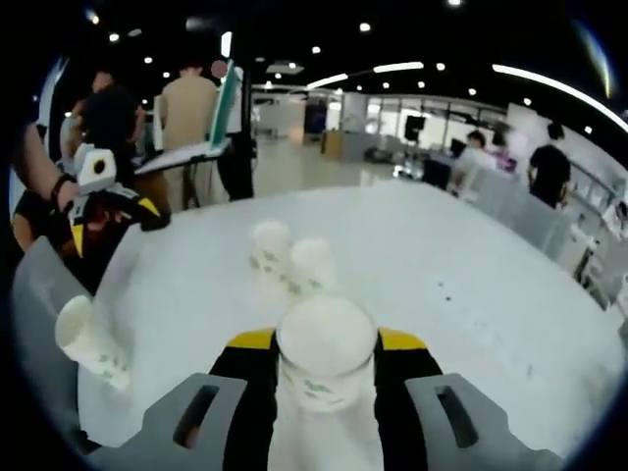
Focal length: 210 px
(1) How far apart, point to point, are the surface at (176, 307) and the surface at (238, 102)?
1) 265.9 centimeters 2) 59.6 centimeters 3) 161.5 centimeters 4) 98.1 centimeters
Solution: 2) 59.6 centimeters
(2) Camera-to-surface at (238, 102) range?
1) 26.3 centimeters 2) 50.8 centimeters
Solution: 2) 50.8 centimeters
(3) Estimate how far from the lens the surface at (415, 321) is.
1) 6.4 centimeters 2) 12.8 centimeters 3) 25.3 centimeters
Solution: 3) 25.3 centimeters
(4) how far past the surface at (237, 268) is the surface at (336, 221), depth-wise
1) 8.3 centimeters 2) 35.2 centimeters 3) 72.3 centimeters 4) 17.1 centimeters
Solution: 4) 17.1 centimeters
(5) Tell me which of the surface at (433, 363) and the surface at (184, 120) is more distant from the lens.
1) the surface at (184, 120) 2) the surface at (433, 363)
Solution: 1) the surface at (184, 120)
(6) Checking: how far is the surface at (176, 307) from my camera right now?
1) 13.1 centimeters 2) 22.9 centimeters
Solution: 2) 22.9 centimeters
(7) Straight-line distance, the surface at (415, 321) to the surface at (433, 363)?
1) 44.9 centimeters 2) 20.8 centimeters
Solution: 2) 20.8 centimeters
